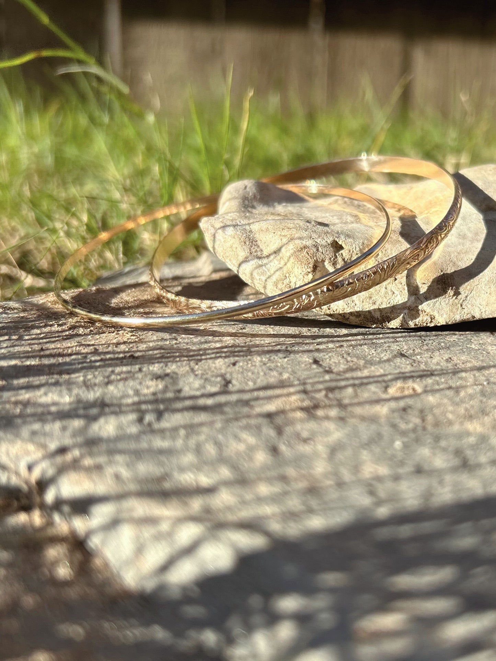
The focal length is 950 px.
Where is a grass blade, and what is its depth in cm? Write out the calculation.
Location: (199, 137)
Endpoints: (189, 89), (210, 191)
Apparent span = √((210 - 189)² + (191 - 89)²) = 104 px
Physical span ≈ 3.2 cm
Depth = focal length × physical span / apparent span = 950 × 3.2 / 104 = 29.2 cm
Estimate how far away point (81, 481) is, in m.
0.178
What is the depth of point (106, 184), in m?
0.328
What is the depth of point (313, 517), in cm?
16.9
